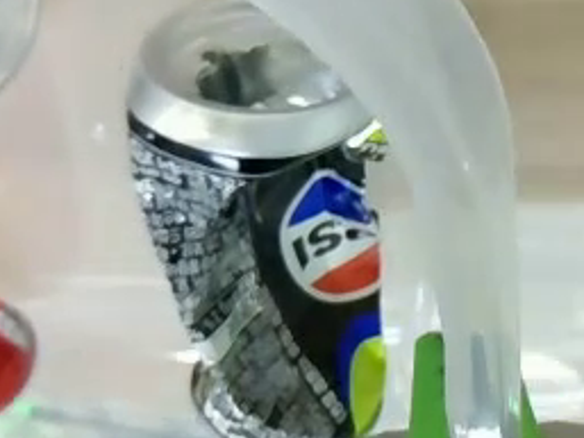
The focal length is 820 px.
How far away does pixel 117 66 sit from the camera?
0.353m

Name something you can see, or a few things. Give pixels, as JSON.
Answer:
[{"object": "dark silver can", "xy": [273, 248]}]

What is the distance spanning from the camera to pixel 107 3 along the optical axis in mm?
332

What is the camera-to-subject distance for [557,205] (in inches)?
14.16

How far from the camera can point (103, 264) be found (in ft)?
1.429

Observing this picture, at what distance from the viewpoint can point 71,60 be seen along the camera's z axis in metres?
0.357
